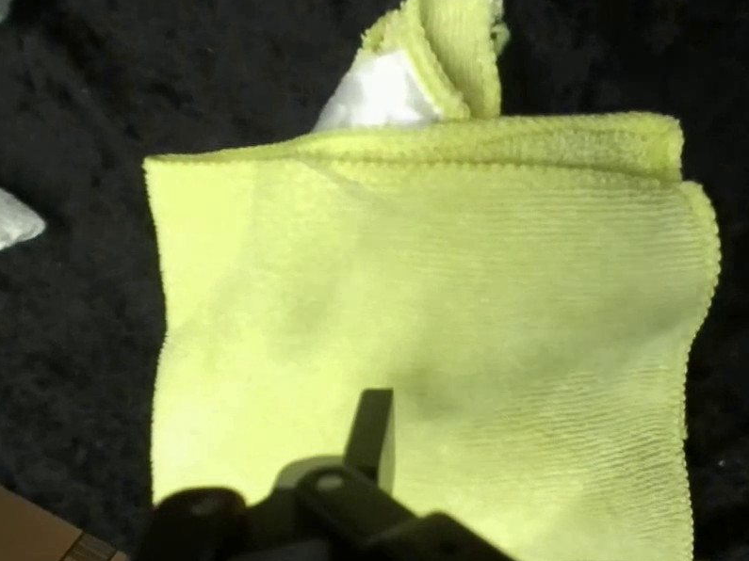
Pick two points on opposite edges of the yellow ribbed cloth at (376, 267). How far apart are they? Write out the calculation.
Actual size ~ 14.7 cm
Endpoints: (159, 247), (711, 298)
Size in pixels = sqrt((711 - 159)**2 + (298 - 247)**2) = 554 px
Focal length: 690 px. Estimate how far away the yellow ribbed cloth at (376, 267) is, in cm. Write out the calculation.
Depth = focal length * actual size / size in pixels = 690 * 14.7 / 554 = 18.3 cm
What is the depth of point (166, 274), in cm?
19.1
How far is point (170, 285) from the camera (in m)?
0.191
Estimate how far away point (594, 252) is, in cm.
17.0
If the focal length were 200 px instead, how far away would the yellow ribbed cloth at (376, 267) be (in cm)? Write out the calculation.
Depth = focal length * actual size / size in pixels = 200 * 14.7 / 554 = 5.3 cm
